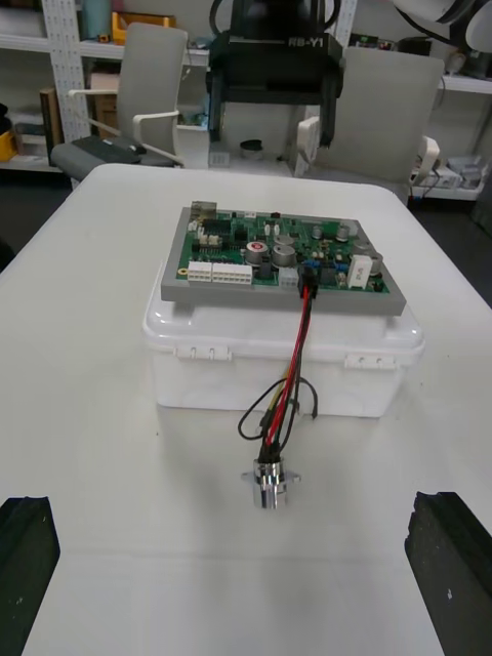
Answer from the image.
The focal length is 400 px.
Can you tell if the spot at <40, 190> is closer to the camera than the spot at <85, 595>? Write 1 for yes and 0 for no. Answer: 0
In the actual world, the spot at <466, 248> is how far from the spot at <40, 190>? Measure in cm. Answer: 261.4 centimeters
Depth estimate for the spot at <411, 494>, please. Measure in cm. Answer: 35.0 centimeters
Estimate how far from the lens the spot at <59, 533> is. Measure in cm. Answer: 29.8 centimeters
What distance separates the spot at <89, 595> from the spot at <59, 533>? Measure in cm. Answer: 5.2 centimeters
For this image, determine the depth of the spot at <89, 595>. Measure in cm. Answer: 26.8 centimeters
